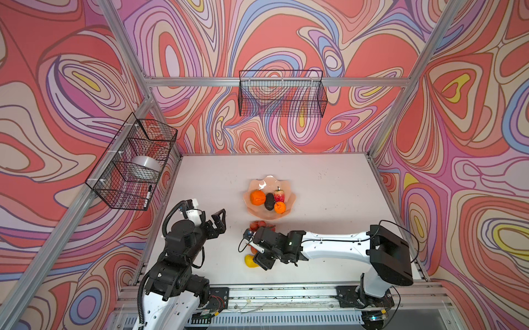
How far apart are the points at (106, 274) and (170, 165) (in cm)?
63.2
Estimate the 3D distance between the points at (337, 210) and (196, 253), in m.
0.70
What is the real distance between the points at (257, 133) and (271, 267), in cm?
73.8
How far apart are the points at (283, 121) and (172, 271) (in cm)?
88.6
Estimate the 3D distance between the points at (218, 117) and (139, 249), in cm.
72.8
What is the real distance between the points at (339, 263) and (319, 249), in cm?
38.5
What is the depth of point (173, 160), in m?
1.23
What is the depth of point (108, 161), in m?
0.69
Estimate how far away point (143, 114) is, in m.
0.87
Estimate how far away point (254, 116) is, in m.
1.10
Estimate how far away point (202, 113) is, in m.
1.07
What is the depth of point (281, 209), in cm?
93.7
